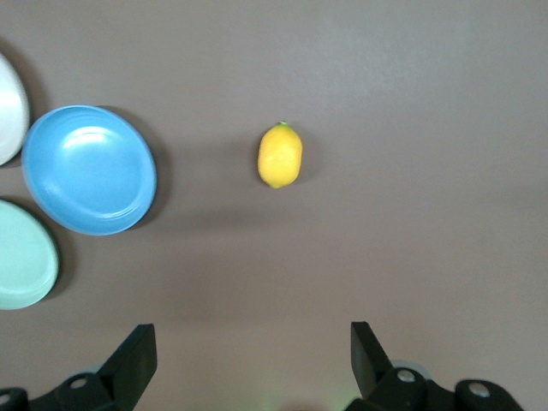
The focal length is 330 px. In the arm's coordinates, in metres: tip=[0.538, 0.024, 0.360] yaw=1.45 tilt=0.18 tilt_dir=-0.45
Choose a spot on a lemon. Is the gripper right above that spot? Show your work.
Lemon: pixel (280, 154)
Spot straight below the gripper: (279, 184)
Error right in the image ≈ 0.003 m
Error up in the image ≈ 0.044 m
Image right, in the arm's axes = (cos(yaw), sin(yaw)) = (cos(1.45), sin(1.45)) = (0.121, 0.993)
Image up, in the arm's axes = (-sin(yaw), cos(yaw)) = (-0.993, 0.121)
Move = error right · image right + error up · image up = 0.003 · (0.121, 0.993) + 0.044 · (-0.993, 0.121) = (-0.043, 0.008) m
New position = tip + move = (0.538, 0.024) + (-0.043, 0.008) = (0.495, 0.032) m
Distance to move = √((-0.043)² + 0.008²) = 0.044 m
Lined up (within 0.02 m)? 0.044 ≥ 0.02, so no
